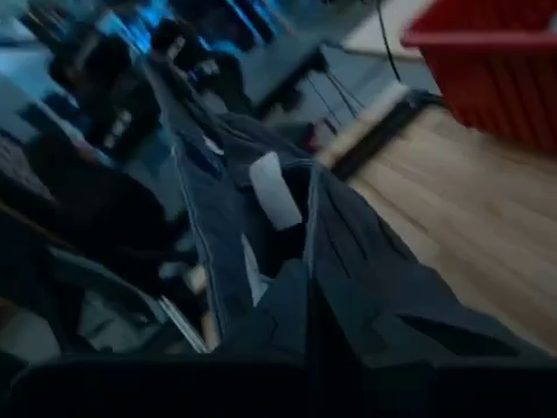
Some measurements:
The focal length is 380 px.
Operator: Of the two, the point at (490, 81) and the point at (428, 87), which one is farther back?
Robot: The point at (428, 87)
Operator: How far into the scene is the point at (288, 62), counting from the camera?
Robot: 128.1 centimeters
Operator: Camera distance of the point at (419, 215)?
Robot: 67.5 centimeters
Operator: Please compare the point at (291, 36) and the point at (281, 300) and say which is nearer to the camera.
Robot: The point at (281, 300)
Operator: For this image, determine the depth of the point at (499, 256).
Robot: 53.7 centimeters
